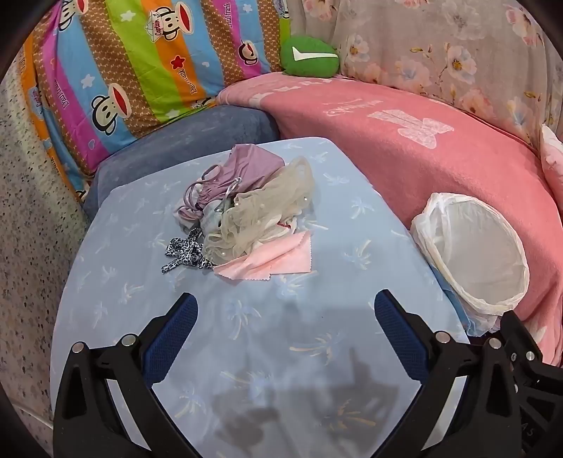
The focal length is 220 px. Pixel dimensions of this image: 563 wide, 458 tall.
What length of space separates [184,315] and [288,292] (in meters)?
0.17

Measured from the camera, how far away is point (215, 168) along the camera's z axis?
301 mm

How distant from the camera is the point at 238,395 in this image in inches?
6.67

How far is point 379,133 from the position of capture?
453mm

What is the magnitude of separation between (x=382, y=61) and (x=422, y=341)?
4.171ft

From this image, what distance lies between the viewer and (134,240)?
0.33 metres

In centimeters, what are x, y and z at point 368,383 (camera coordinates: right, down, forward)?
(8.4, 15.6, 16.7)

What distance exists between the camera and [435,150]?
38.7cm

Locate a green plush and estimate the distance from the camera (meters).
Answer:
[309,56], 0.952 meters

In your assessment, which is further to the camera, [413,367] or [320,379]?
[320,379]

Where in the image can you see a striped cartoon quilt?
[116,70]

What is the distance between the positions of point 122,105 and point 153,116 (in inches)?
6.96

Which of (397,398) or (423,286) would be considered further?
(423,286)

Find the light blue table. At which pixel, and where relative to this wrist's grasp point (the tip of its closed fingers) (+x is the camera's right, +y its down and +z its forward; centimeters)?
[247, 352], offset (-4.2, 9.7, 7.2)

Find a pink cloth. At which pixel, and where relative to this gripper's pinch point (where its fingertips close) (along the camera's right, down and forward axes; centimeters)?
(278, 260), offset (-1.0, 0.4, 14.6)

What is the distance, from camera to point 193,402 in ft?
0.53

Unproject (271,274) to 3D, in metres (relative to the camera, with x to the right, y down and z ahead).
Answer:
(-0.019, 0.055, 0.267)

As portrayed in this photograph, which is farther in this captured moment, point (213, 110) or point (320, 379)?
point (213, 110)

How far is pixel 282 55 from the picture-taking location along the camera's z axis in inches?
38.79

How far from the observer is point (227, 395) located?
16.9 centimetres

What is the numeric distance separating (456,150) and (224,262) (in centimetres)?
57.2
